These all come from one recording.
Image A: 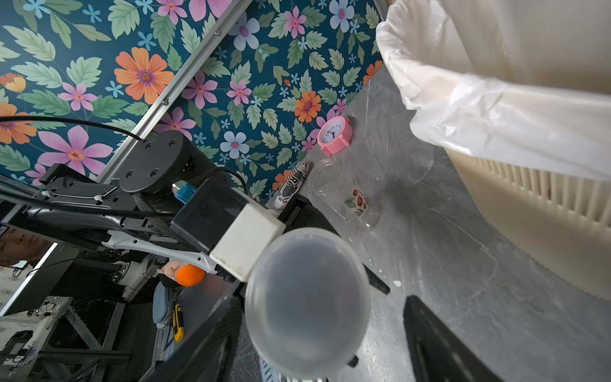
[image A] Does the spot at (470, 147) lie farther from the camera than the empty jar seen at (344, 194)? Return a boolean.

false

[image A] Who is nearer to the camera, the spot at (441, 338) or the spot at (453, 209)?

the spot at (441, 338)

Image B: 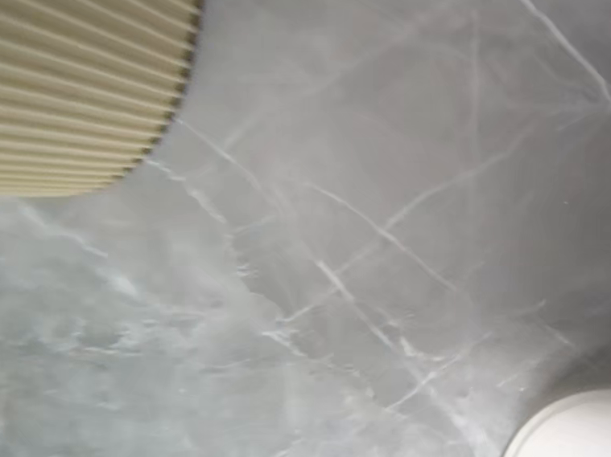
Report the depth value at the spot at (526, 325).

0.14 m

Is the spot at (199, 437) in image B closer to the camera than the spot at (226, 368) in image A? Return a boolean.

false

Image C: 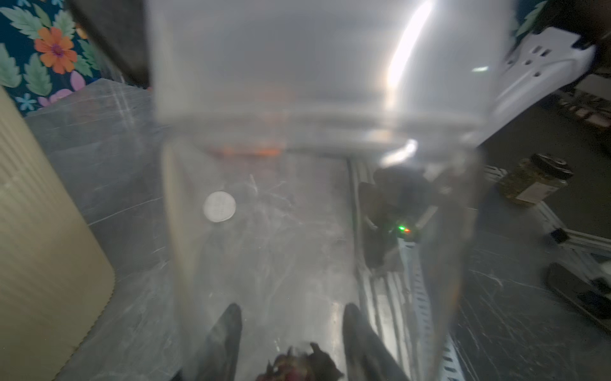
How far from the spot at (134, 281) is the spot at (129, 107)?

0.45 m

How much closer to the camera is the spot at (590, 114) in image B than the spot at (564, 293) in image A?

0.11 m

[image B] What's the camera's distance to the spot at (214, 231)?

0.20 m

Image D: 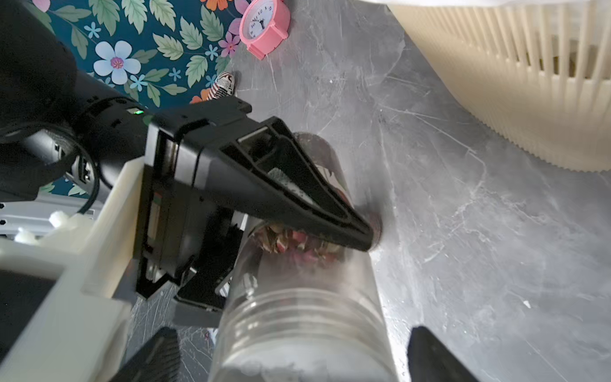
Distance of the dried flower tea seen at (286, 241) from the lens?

0.13 m

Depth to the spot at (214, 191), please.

0.13 m

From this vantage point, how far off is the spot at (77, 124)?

0.14 m

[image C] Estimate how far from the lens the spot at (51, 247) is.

0.18 m

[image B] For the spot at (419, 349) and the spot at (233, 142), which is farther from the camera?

the spot at (233, 142)

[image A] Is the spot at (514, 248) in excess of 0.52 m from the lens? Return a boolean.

false

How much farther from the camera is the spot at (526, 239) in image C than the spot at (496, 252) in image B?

0.38 m

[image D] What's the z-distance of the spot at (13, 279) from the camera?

0.08 m

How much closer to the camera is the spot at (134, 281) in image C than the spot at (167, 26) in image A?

0.20 m

